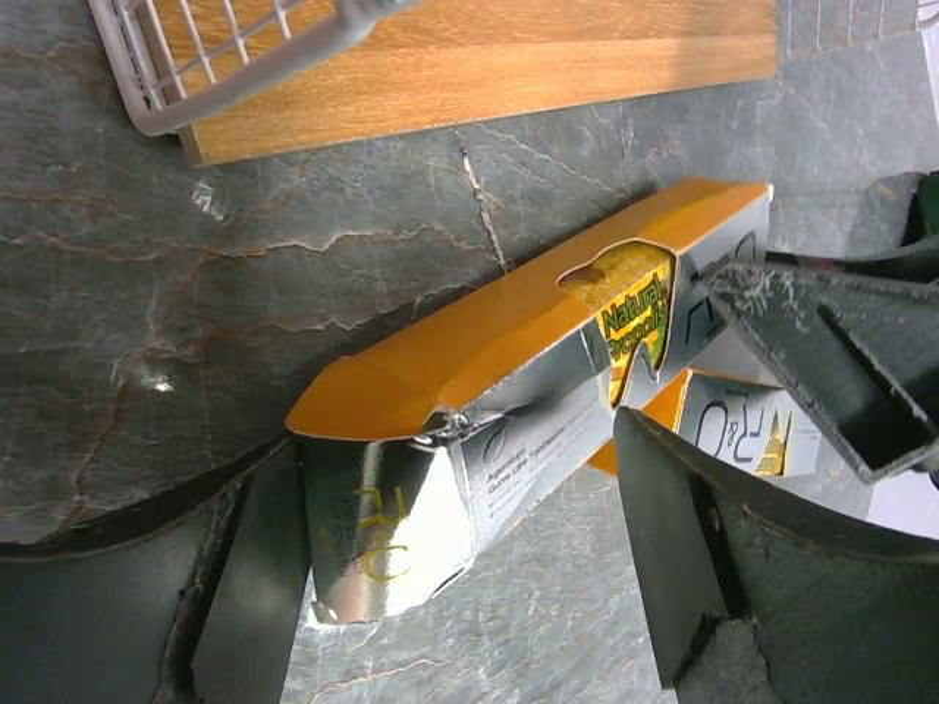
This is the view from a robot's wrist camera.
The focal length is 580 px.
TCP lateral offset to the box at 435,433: 0.7 cm to the left.
